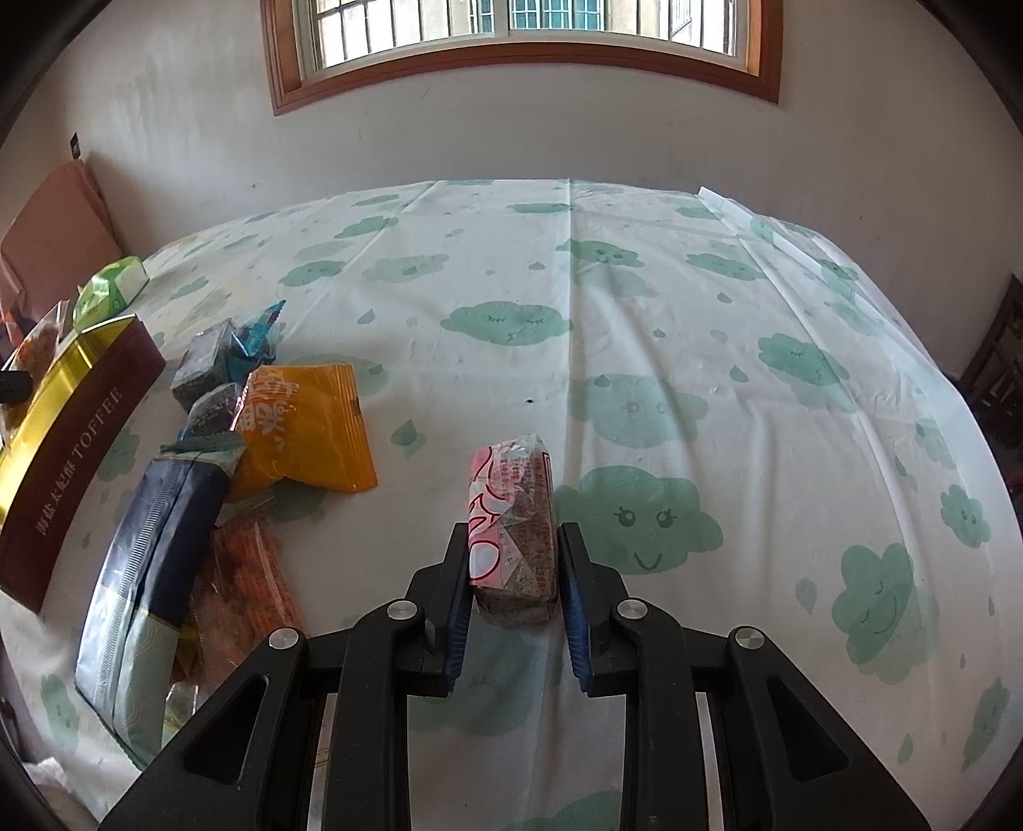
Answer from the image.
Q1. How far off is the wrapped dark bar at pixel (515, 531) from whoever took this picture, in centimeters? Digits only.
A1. 10.1

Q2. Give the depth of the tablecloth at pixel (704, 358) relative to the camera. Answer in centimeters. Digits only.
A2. 19.2

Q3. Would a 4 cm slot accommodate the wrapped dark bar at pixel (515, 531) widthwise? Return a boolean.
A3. true

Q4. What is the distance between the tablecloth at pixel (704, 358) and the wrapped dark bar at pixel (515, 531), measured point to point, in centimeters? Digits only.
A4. 15.1

